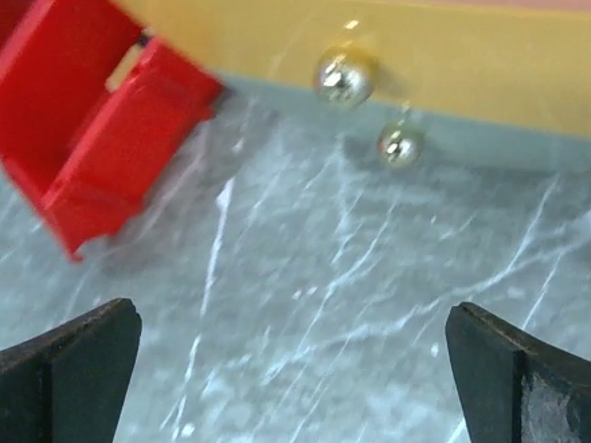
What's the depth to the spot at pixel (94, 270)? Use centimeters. 42.1
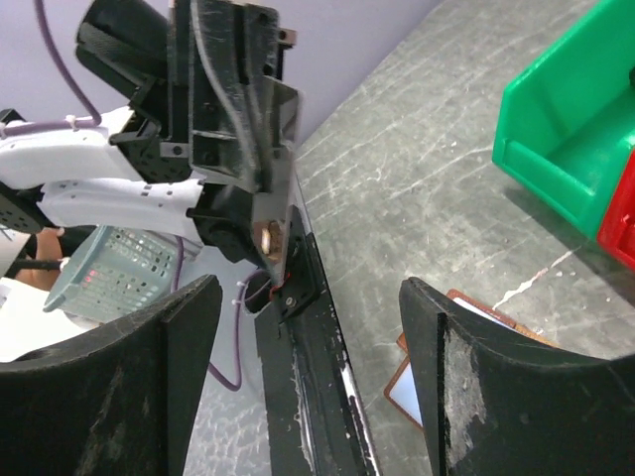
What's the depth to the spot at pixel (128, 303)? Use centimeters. 84.6
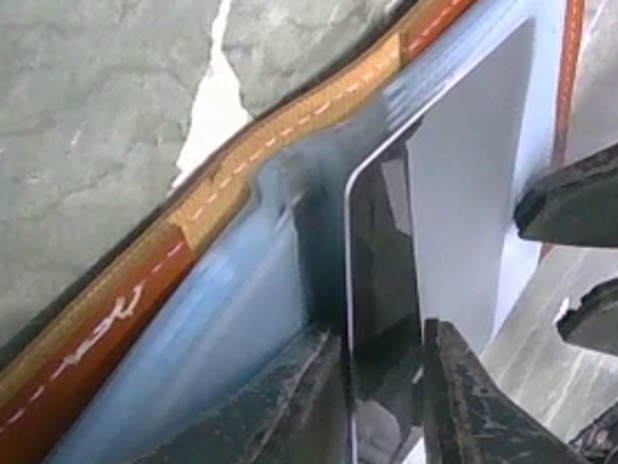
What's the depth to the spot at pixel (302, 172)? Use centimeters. 12.3
